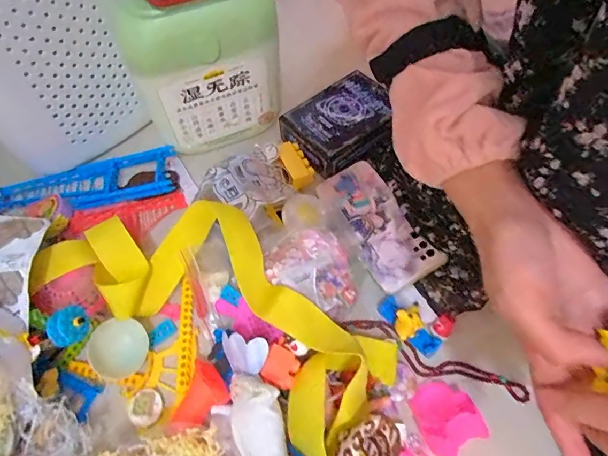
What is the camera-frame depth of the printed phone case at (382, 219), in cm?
46.4
